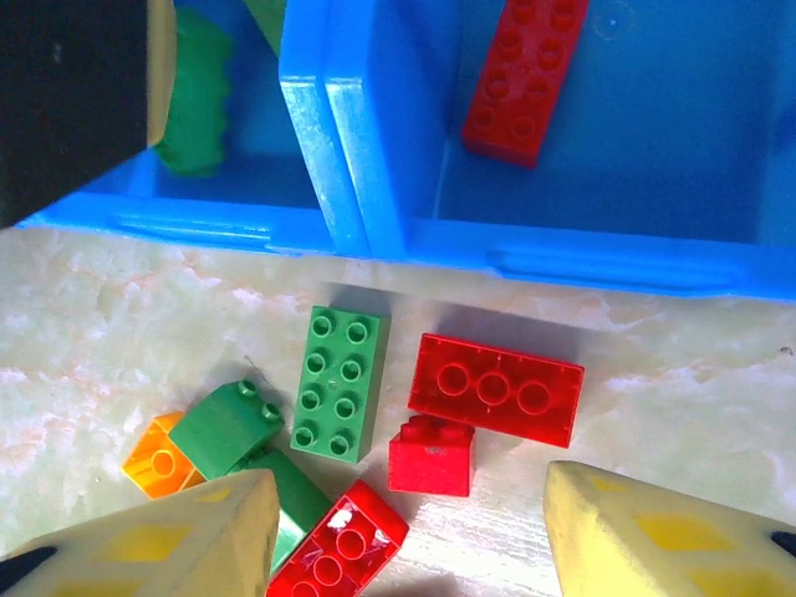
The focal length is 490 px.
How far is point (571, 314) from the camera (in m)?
0.205
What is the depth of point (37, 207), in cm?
9.1
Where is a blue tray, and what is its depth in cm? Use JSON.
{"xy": [659, 189], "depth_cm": 19.5}
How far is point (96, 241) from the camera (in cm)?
26.2
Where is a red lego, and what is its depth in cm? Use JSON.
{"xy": [537, 34], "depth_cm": 19.1}
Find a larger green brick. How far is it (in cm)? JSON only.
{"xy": [305, 504], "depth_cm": 21.1}
